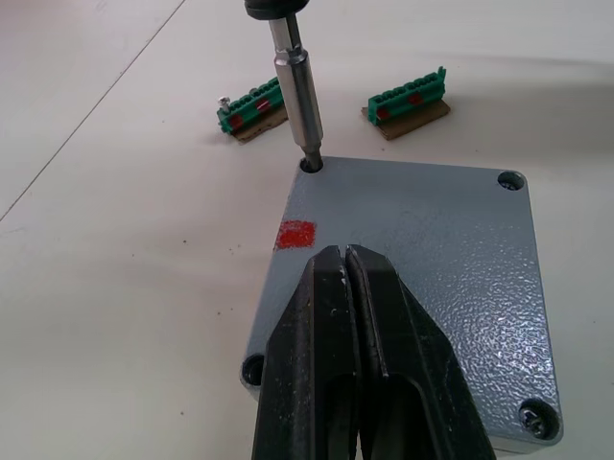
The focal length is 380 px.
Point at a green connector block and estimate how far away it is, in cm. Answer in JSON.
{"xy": [397, 101], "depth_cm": 20.7}
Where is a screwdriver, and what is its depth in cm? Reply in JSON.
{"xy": [293, 67], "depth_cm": 9.8}
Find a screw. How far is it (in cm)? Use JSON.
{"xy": [223, 101], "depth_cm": 20.9}
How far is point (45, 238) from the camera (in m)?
0.194
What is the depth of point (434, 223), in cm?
10.8
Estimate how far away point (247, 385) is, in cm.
8.4
